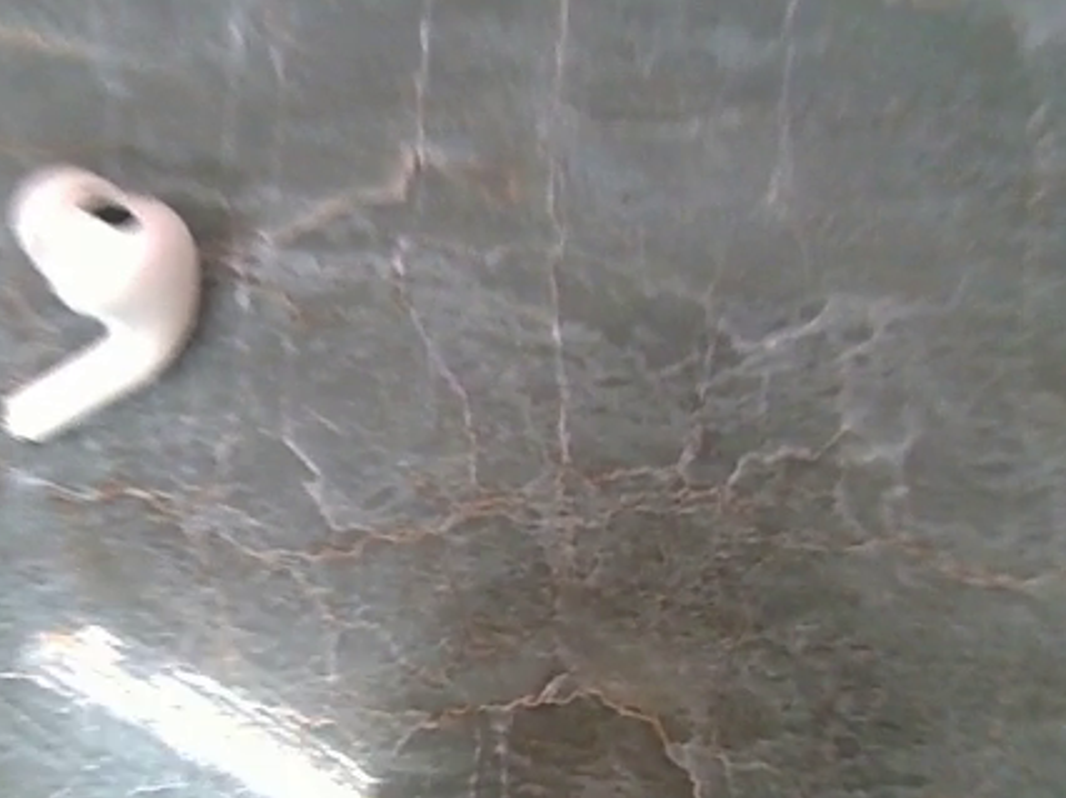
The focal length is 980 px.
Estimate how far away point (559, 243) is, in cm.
10.2
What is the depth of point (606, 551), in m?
0.105
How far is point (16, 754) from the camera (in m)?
0.128
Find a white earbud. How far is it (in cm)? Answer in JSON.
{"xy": [113, 251], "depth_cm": 10.1}
